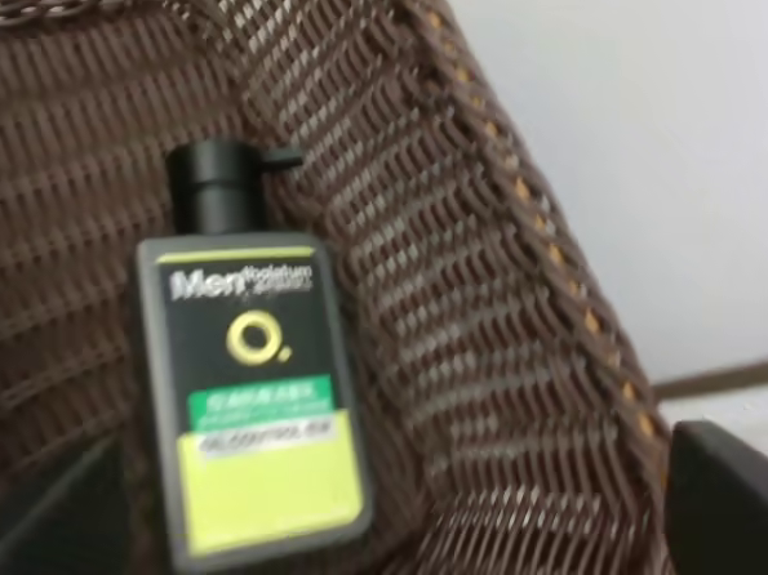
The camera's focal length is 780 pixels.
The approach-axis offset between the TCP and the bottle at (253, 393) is ten centimetres.
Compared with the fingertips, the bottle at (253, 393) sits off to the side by three centimetres to the left.
